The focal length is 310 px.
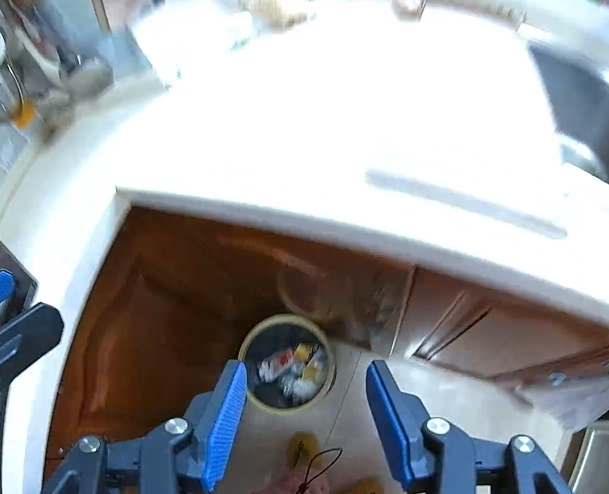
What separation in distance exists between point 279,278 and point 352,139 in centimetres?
27.1

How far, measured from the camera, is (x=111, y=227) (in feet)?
1.026

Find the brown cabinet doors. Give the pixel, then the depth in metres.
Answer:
(165, 294), 0.467 metres

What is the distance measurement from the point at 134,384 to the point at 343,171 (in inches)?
18.39

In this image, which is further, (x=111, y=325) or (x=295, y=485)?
(x=295, y=485)

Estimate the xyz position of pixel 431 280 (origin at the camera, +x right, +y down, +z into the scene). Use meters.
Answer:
(0.114, 0.028, 0.258)

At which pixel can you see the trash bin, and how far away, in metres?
(287,361), 0.820 metres

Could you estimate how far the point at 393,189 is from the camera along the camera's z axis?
0.211m

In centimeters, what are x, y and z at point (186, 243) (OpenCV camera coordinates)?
(-19.6, -1.0, 48.4)

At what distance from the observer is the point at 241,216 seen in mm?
256

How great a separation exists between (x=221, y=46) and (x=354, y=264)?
42.6cm

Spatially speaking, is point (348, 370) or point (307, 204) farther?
point (348, 370)

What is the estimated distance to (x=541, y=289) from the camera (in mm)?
166

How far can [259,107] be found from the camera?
296 millimetres

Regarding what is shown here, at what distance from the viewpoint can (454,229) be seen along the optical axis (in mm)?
187

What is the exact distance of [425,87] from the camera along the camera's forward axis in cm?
25.0

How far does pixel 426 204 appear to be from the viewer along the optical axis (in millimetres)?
200

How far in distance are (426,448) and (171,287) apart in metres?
0.487

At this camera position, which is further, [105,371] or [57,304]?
[105,371]
